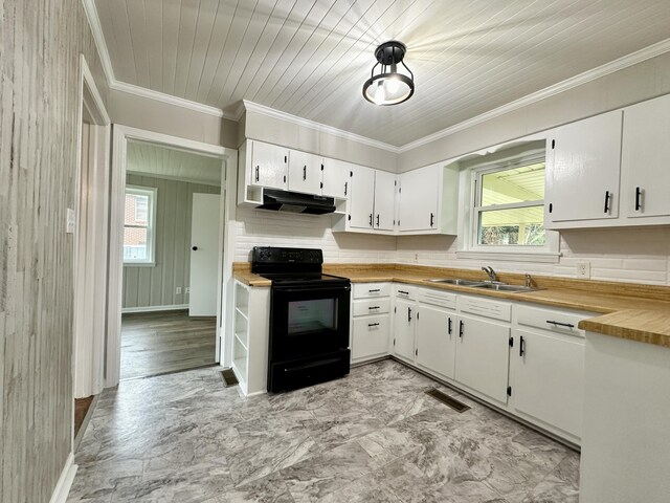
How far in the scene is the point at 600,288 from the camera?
81.2 inches

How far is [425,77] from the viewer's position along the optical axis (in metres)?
2.11

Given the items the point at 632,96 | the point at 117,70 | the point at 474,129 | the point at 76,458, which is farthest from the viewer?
the point at 474,129

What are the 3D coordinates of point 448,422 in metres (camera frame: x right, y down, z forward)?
(0.77, 1.16, 1.95)

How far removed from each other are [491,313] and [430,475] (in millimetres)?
1131

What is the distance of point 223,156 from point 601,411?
307 cm

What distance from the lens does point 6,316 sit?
2.71 feet

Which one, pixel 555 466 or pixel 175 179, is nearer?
pixel 555 466

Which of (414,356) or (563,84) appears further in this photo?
(414,356)

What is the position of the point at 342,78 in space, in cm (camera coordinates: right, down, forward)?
(6, -130, 217)

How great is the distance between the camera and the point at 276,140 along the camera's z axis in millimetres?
2703

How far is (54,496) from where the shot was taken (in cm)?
121

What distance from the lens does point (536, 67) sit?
197cm

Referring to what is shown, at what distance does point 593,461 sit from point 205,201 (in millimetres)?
4888

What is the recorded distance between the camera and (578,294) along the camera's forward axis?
2.01 metres

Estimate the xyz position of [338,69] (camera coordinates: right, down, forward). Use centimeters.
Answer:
(3, -130, 206)

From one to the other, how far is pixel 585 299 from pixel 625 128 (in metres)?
1.11

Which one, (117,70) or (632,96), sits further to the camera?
(117,70)

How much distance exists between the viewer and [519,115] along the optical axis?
2.41 meters

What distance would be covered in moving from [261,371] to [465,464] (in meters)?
1.47

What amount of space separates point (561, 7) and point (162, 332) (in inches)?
183

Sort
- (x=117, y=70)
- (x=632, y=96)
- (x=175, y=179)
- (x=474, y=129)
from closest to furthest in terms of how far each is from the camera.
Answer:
(x=632, y=96) → (x=117, y=70) → (x=474, y=129) → (x=175, y=179)

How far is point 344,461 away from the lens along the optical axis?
62.2 inches
